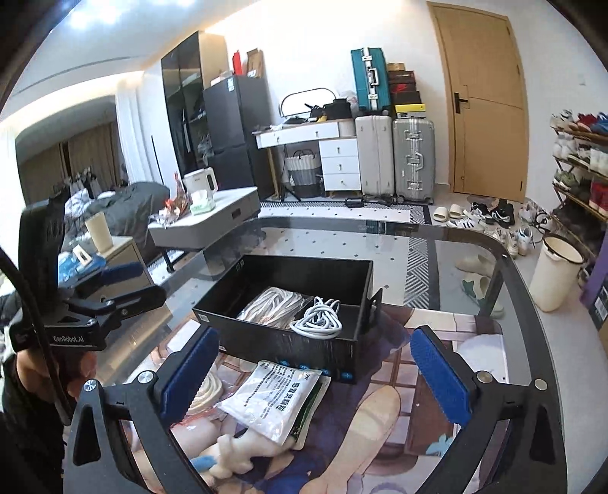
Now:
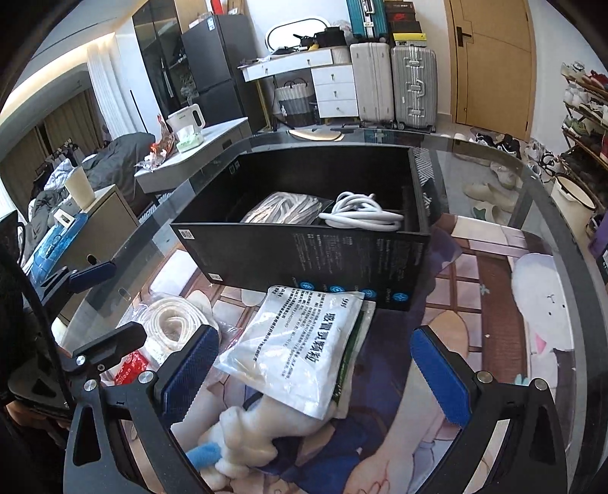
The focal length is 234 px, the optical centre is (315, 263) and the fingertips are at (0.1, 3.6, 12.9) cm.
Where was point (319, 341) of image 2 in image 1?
[286, 399]
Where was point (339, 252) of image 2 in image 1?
[302, 346]
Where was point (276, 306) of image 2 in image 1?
[262, 375]
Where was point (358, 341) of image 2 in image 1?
[316, 401]
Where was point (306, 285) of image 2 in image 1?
[284, 362]
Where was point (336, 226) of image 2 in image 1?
[298, 333]
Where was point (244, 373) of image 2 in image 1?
[237, 413]
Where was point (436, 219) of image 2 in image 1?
[376, 323]
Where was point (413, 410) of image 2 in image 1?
[350, 452]
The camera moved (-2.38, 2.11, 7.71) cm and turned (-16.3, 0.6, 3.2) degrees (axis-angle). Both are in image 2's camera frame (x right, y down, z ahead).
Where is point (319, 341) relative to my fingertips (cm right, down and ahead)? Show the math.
Same point in image 1: (286, 399)
Lens distortion: too large to triangulate
Estimated depth ≈ 12.2 cm
Right of the camera ≈ 0.2 cm
Down from the camera ≈ 4.3 cm
Offset = (right, down, depth) - fingertips = (0.2, 4.3, 12.2) - (0.1, 3.6, 12.9) = (0.1, 0.7, -0.7) cm
Is that point where the fingertips would close? yes
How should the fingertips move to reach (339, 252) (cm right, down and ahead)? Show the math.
Same point in image 1: (302, 346)
Lens distortion: small
Corrected for the turn = (302, 346) rotated by (16.3, -0.6, -3.2) degrees = (303, 277)
Disparity in x = 303 - 339 = -36 px
Pixels from centre = 303 - 315 = -12 px
Depth = (focal length * move right - pixels from centre * move ahead) / disparity = (234 * (-2.38) - (-12) * 7.71) / (-36) = (-556.92 - (-92.52)) / (-36) = -464.4 / (-36) = 12.9 cm
Right of the camera = (x - centre x) * depth / focal length = (339 - 315) * 12.9 / 234 = 1.3 cm
Down from the camera = (y - centre y) * depth / focal length = (252 - 263) * 12.9 / 234 = -0.6 cm
Offset = (right, down, depth) - fingertips = (1.3, -0.6, 12.9) - (0.1, 3.6, 12.9) = (1.2, -4.2, 0.0) cm
Is that point where the fingertips would close? no
